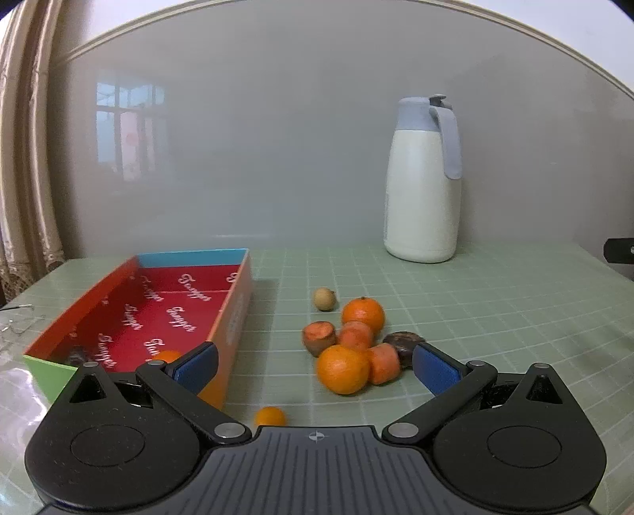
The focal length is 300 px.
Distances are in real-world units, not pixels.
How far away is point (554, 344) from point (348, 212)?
0.430 metres

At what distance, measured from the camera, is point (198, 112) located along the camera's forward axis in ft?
1.603

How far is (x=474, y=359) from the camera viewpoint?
0.246 m

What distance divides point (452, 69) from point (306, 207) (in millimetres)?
431

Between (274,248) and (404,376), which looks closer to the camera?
(404,376)

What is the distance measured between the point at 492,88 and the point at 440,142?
287mm

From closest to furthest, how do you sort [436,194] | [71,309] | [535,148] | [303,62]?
1. [71,309]
2. [436,194]
3. [303,62]
4. [535,148]

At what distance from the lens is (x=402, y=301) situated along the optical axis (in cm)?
35.7

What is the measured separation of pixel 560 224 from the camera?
0.569m

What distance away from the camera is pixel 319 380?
21.8cm

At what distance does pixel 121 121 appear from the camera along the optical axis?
1.579ft

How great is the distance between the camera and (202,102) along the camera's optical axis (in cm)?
48.2

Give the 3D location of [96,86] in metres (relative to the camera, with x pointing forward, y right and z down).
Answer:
(0.439, -0.517, -0.440)

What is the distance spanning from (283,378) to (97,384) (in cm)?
18.2

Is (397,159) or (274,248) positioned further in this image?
(274,248)

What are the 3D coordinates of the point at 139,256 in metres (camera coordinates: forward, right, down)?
(0.361, -0.248, -0.024)

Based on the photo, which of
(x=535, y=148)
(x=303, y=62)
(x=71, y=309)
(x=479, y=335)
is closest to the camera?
(x=71, y=309)

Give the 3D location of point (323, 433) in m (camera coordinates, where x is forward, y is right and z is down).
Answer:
(0.061, 0.001, 0.036)

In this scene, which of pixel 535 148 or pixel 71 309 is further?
pixel 535 148

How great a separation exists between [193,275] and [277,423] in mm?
264

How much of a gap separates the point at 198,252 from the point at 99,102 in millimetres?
513

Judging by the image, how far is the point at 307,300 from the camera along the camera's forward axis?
36.6 cm

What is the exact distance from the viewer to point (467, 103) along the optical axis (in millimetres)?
480
